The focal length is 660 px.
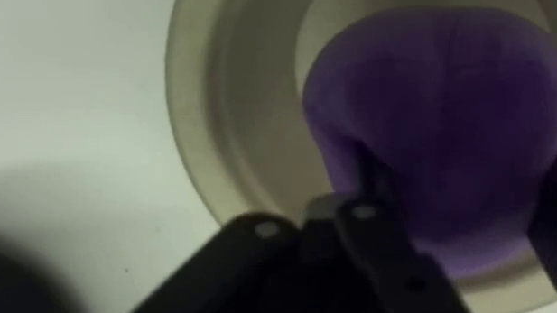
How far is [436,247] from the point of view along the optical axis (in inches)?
6.12

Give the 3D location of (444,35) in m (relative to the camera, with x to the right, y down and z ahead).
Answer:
(0.038, -0.028, 0.148)

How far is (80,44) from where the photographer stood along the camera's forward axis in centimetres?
25.0

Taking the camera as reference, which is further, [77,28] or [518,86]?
[77,28]

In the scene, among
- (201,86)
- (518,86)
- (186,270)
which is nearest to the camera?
(186,270)

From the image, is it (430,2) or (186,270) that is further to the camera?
(430,2)

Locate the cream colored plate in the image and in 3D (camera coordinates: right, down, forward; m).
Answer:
[198, 61], at (-0.025, -0.029, 0.204)

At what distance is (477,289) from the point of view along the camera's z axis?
219mm

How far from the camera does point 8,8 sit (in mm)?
250

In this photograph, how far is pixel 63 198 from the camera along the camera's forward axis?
0.28 m

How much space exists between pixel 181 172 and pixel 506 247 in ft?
0.47

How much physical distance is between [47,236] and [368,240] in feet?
0.69

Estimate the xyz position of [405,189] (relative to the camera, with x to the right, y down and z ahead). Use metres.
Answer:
(0.029, 0.008, 0.150)

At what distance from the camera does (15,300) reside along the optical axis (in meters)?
0.28

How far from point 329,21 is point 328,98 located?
0.238 ft

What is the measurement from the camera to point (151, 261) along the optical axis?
28.7cm

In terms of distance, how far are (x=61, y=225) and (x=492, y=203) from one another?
197 mm

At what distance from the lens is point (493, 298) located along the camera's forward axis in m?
0.22
